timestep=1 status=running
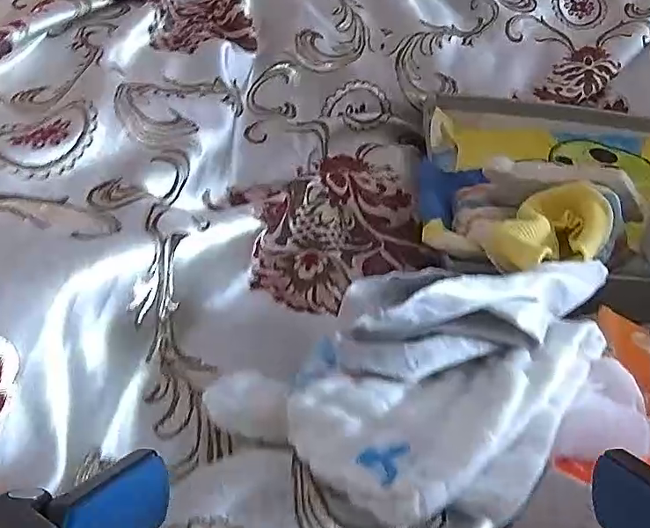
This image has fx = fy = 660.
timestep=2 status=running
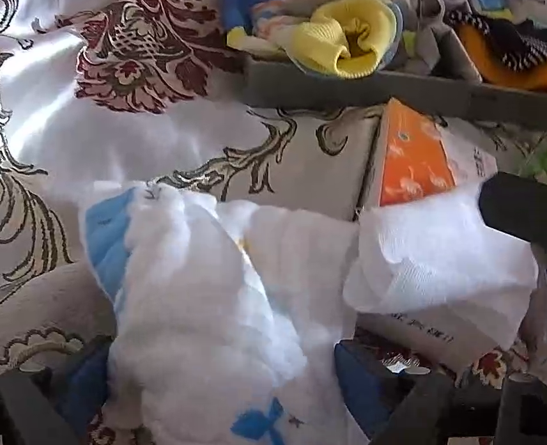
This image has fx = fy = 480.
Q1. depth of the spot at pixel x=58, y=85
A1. 0.239 m

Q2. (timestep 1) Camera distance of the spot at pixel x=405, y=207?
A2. 0.432 m

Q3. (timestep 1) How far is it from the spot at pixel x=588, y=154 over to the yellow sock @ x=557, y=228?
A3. 0.231 m

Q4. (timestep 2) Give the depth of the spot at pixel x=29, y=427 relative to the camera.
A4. 0.070 m

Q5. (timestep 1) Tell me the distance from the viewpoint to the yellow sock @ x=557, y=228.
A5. 0.339 m

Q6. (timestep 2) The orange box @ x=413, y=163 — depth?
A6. 0.226 m

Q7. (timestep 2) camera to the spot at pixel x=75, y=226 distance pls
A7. 0.198 m

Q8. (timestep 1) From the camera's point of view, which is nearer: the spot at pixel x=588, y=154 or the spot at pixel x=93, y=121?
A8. the spot at pixel x=93, y=121

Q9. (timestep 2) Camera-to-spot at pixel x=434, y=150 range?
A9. 0.244 m

